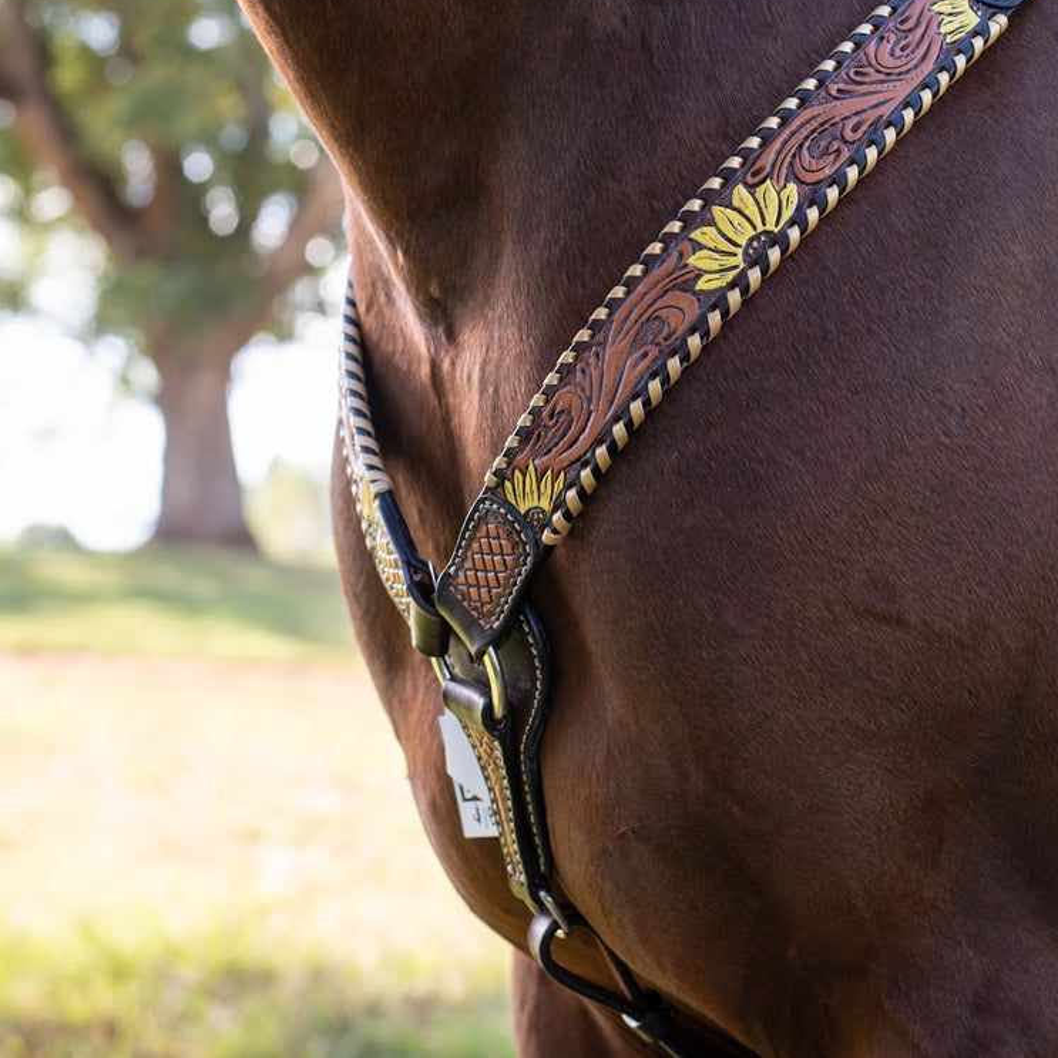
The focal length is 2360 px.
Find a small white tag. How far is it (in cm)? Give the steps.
Position in the image: (467, 781)
Edge pixels: (444, 711), (484, 836)
Apparent size = √((484 − 444)² + (836 − 711)²) = 131 px
True size ≈ 6.9 cm
Depth = focal length × true size / apparent size = 2360 × 6.9 / 131 = 124.3 cm
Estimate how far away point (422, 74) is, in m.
1.146
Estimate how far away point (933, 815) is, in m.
1.076
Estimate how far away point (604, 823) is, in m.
1.122
